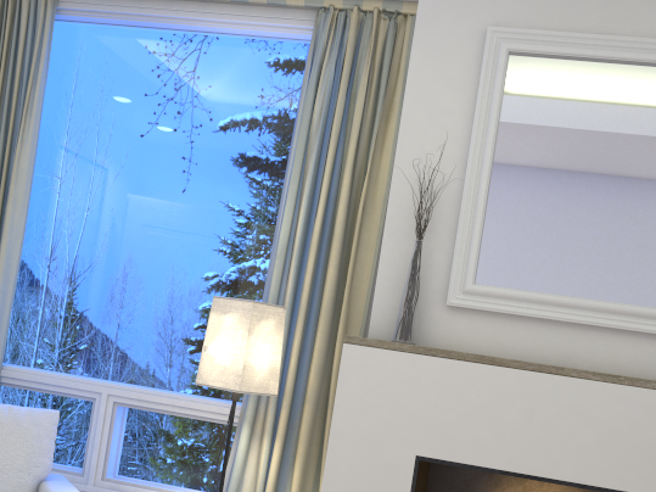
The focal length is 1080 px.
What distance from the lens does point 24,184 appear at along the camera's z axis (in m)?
4.35

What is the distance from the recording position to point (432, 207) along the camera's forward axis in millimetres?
3598

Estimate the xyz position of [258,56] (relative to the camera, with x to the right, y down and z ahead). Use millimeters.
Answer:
(-278, -751, 4349)

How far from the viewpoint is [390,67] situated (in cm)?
407

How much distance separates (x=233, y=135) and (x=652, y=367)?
6.08 feet

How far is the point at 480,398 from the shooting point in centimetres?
345

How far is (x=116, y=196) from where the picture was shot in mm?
4391

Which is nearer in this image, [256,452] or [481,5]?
[481,5]

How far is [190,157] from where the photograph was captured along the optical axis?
4.35 metres

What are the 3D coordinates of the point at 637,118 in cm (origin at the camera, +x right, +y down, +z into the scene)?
(100, -41, 356)

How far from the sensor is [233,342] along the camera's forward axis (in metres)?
3.68

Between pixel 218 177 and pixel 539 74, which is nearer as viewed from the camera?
pixel 539 74

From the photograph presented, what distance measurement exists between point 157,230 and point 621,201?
1820mm

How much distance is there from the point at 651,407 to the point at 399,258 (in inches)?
36.9

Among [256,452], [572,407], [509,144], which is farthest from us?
[256,452]

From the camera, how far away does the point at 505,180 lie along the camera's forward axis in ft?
11.9

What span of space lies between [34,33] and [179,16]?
0.60m

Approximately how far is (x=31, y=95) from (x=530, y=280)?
2.17 metres

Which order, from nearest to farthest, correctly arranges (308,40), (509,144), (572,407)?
(572,407) < (509,144) < (308,40)

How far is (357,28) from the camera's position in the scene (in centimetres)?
413

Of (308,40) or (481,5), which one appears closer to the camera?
(481,5)

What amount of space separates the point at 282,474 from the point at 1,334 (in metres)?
1.30

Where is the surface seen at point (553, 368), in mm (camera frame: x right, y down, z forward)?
(710, 388, 3417)
